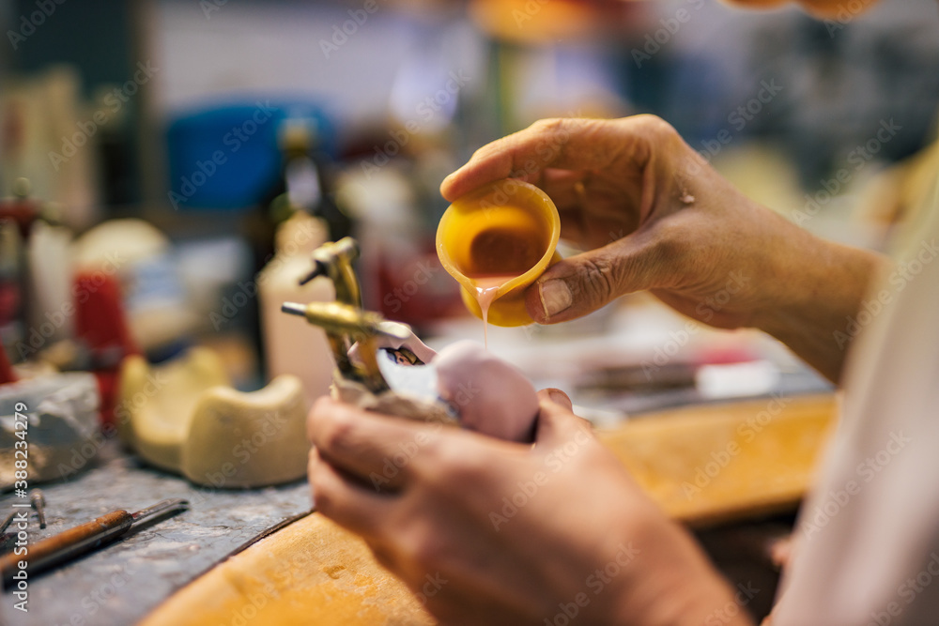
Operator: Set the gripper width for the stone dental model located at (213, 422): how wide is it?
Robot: 6.6 cm.
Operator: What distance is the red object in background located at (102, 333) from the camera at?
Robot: 51.3 cm.
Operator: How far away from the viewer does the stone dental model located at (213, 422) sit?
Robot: 39.6 cm.
